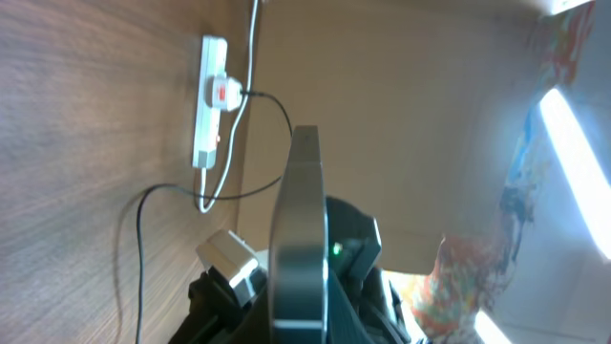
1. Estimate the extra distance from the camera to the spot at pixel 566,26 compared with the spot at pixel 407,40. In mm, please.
1444 mm
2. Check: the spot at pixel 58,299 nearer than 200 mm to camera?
no
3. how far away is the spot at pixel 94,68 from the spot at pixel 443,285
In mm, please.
3000 mm
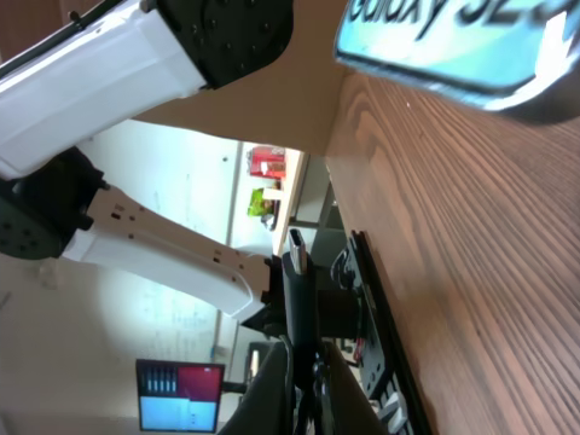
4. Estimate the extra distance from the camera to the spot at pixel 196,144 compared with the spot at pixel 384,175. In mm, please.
2262 mm
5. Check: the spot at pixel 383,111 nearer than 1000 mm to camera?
yes
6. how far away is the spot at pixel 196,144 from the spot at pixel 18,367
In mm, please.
2754 mm
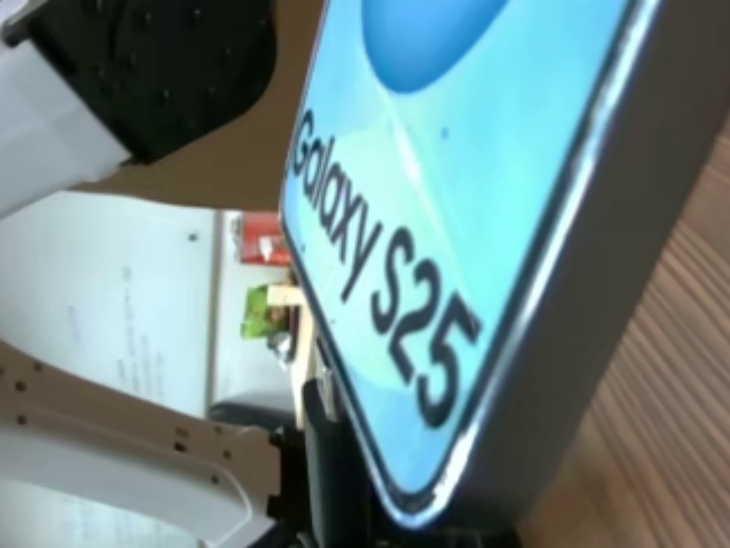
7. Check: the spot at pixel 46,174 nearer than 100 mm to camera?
no
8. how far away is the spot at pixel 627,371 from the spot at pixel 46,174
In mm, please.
263 mm
